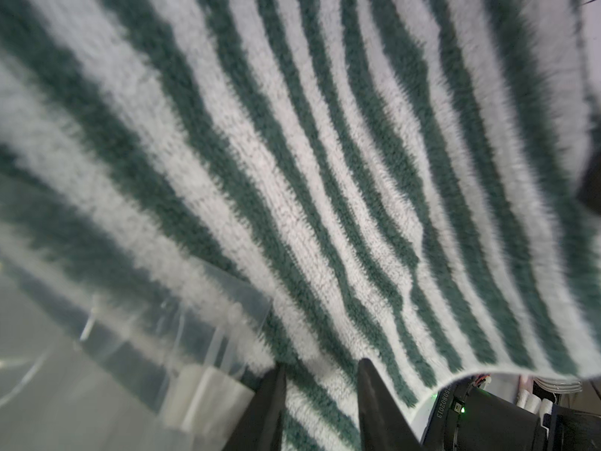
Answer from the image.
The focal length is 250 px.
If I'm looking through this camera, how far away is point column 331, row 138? 9 centimetres
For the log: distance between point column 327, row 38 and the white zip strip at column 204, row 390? 11 centimetres
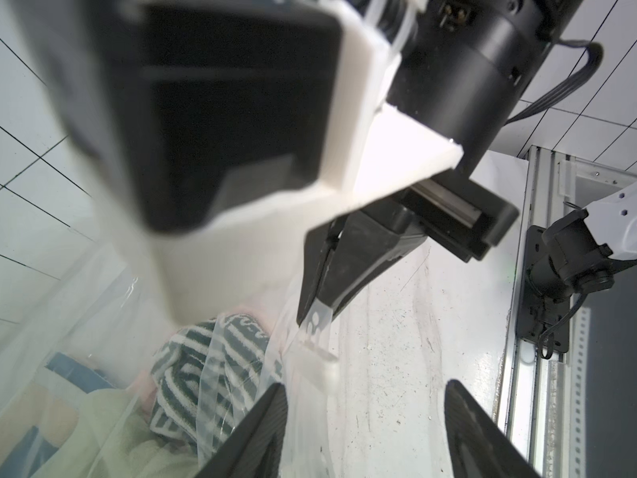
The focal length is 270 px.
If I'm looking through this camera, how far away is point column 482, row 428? 6 centimetres
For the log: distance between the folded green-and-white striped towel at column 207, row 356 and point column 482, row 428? 41 centimetres
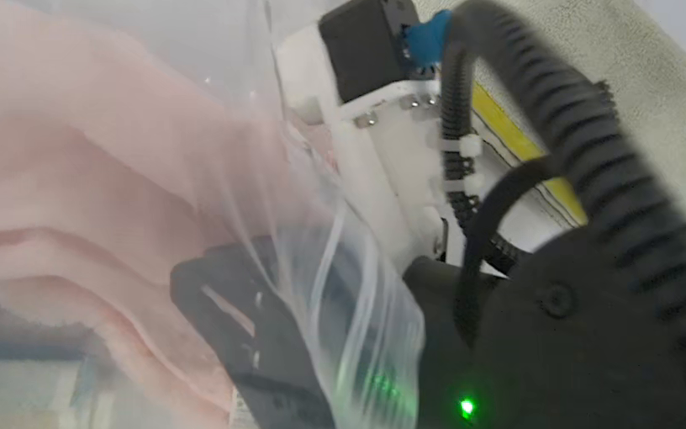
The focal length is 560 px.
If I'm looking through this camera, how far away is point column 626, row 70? 41 centimetres
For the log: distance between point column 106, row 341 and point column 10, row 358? 4 centimetres
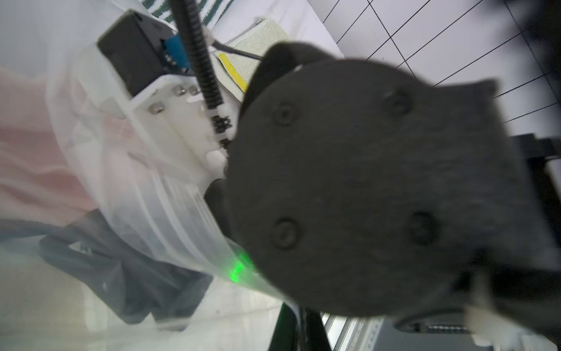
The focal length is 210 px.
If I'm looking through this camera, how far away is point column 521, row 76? 38 centimetres
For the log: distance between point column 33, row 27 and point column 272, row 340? 35 centimetres
